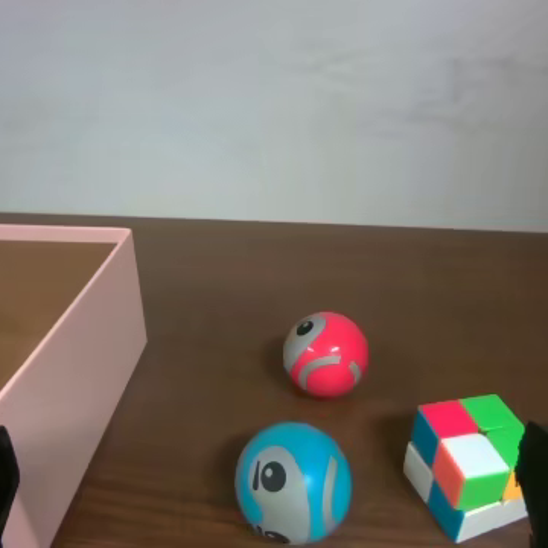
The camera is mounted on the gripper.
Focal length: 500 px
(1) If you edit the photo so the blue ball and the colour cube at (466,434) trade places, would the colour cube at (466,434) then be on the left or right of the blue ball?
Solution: Left
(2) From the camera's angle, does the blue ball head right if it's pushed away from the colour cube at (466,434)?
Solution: No
